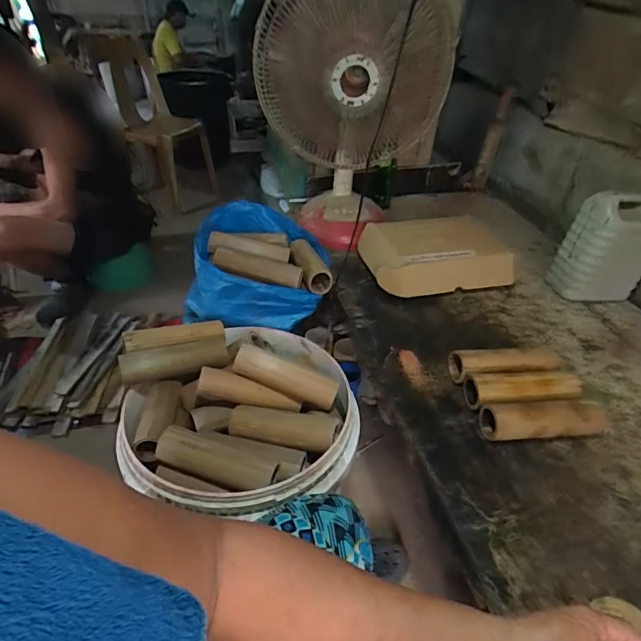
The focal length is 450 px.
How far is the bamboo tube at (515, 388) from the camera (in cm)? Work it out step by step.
Edge pixels: (463, 394), (579, 379)
Actual size ≈ 19.1 cm
Size in the image = √((579 − 463)² + (394 − 379)²) = 117 px
Depth = focal length × actual size ÷ size in the image = 450 × 19.1 ÷ 117 = 73.5 cm
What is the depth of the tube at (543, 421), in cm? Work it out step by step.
Edge pixels: (478, 424), (606, 418)
Actual size ≈ 19.5 cm
Size in the image = √((606 − 478)² + (424 − 418)²) = 128 px
Depth = focal length × actual size ÷ size in the image = 450 × 19.5 ÷ 128 = 68.6 cm
